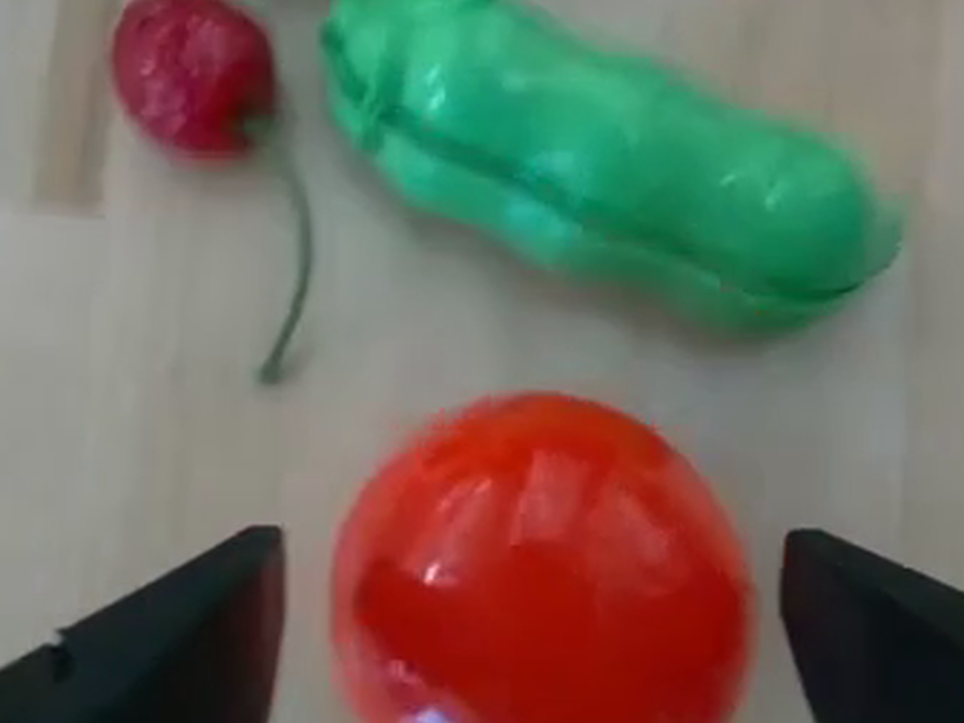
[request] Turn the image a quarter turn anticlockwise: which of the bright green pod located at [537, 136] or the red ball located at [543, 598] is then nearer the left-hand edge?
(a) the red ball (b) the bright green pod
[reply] b
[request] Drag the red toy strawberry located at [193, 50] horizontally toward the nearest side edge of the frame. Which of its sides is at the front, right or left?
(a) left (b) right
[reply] a
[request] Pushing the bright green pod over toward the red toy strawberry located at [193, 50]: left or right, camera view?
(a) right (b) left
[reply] b
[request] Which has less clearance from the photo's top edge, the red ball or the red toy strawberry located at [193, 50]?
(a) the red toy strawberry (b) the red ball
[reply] a
